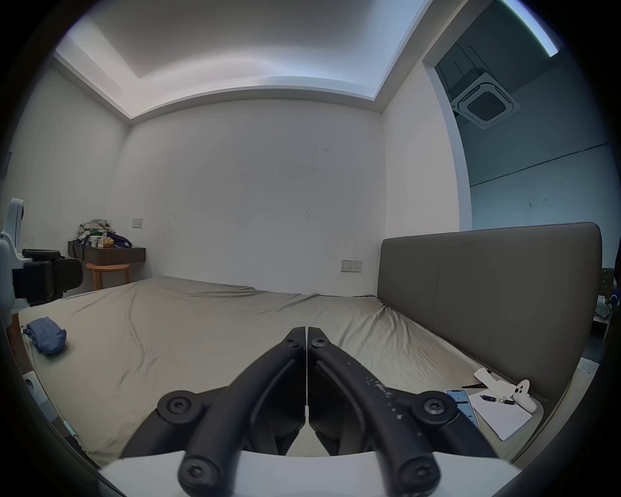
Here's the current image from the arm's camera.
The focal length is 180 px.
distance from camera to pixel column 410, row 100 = 0.983 m.
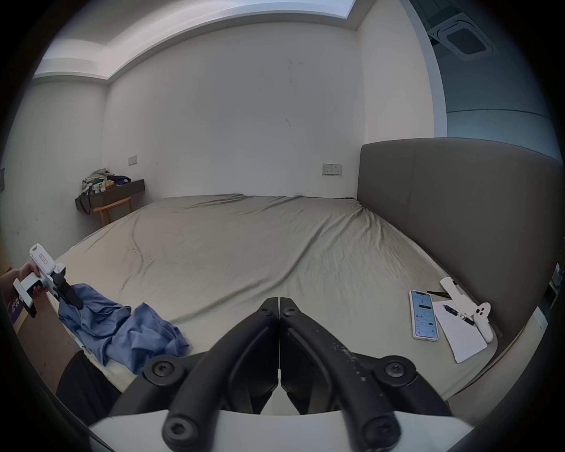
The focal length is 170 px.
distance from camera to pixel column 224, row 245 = 0.643 m.
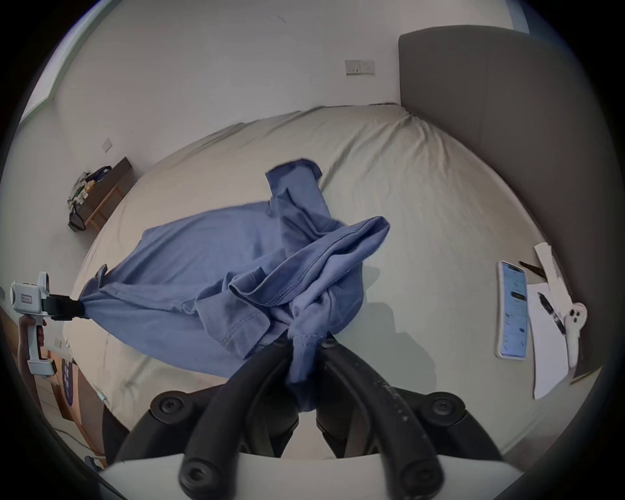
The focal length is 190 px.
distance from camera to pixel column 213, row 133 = 1.000 m.
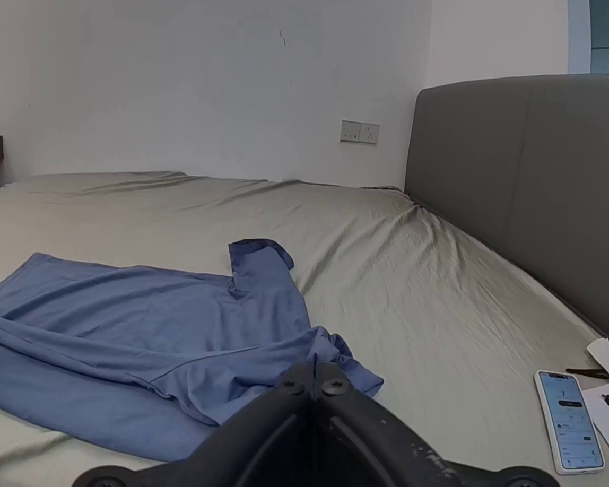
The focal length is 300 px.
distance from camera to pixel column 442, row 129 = 0.998 m.
